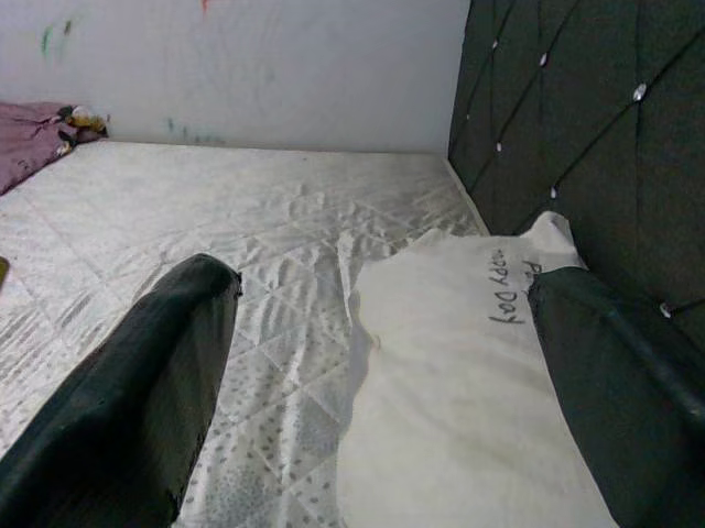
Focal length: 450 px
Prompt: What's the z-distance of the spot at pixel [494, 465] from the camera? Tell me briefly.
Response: 32.9 centimeters from the camera.

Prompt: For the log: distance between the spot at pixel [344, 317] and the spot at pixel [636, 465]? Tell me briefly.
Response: ~65.8 centimeters

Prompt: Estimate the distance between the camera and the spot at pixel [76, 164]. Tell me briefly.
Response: I'd estimate 121.3 centimeters.

